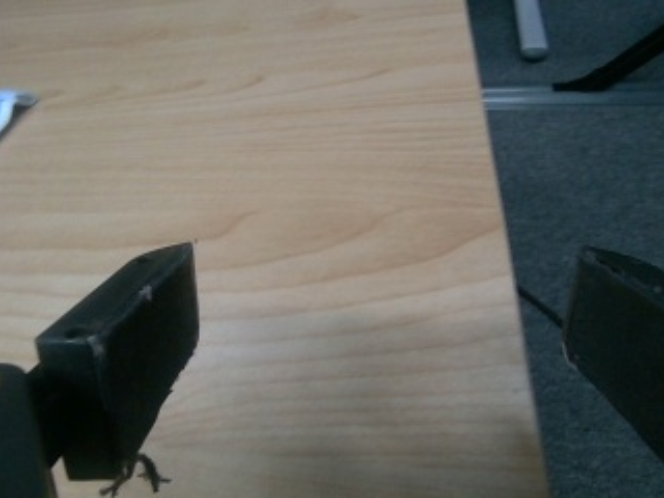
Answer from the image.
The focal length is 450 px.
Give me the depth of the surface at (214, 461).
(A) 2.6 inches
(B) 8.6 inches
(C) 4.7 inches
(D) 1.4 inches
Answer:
C
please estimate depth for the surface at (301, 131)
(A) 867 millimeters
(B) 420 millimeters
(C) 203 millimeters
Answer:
C
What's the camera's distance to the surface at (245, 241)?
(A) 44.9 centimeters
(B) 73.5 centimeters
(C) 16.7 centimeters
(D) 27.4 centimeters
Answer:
C
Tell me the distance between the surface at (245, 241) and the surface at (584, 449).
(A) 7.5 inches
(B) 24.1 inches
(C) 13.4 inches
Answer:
B
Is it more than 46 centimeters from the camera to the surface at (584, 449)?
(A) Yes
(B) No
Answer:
A
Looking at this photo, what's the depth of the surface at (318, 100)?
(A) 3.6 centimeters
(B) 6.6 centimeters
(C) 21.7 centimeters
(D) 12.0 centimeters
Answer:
C
